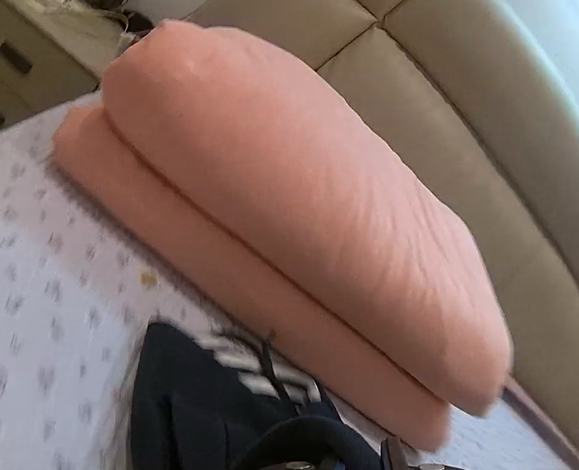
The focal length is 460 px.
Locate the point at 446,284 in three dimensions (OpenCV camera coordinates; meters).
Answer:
(0.184, 0.056, 0.517)

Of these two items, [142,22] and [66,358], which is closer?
[66,358]

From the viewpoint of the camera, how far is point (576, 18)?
3.117 ft

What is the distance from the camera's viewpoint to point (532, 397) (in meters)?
1.152

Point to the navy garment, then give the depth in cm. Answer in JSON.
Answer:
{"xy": [181, 416], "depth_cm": 31.1}

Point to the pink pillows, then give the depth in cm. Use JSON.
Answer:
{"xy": [291, 220], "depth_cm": 42.3}

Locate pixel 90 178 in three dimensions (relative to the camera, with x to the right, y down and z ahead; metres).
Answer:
(-0.189, -0.061, 0.404)

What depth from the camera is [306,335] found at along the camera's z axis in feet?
1.529

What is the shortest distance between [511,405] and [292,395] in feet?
3.039

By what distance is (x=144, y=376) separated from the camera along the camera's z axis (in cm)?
32.3

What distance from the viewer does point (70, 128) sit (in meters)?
0.401

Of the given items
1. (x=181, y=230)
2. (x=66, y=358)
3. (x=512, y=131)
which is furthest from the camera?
(x=512, y=131)

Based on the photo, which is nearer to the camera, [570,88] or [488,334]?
[488,334]

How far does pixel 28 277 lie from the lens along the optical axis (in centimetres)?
32.1

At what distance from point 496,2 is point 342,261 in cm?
75.8

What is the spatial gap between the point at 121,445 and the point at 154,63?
1.018 ft

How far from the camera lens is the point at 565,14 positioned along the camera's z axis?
3.127 feet

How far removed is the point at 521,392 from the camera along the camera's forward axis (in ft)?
3.585

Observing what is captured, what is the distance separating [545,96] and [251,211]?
0.821 meters
